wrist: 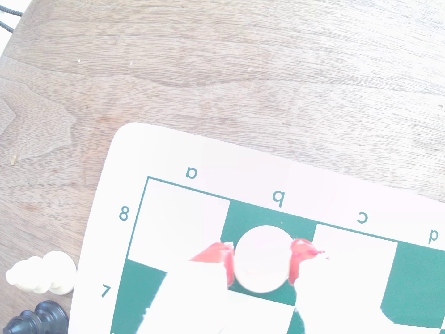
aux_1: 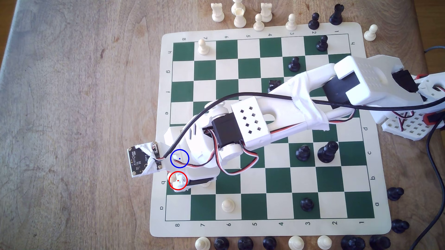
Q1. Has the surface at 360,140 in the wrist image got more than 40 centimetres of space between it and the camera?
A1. No

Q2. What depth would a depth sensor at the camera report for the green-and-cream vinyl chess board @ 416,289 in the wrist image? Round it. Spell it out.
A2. Fourteen centimetres

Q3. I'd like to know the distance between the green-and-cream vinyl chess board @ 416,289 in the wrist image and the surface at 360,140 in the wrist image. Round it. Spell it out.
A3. Seven centimetres

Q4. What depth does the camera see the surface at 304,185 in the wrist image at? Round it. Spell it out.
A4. Sixteen centimetres

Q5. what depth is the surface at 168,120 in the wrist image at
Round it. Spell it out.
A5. Seventeen centimetres

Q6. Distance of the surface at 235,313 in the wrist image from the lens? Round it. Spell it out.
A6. Fifteen centimetres

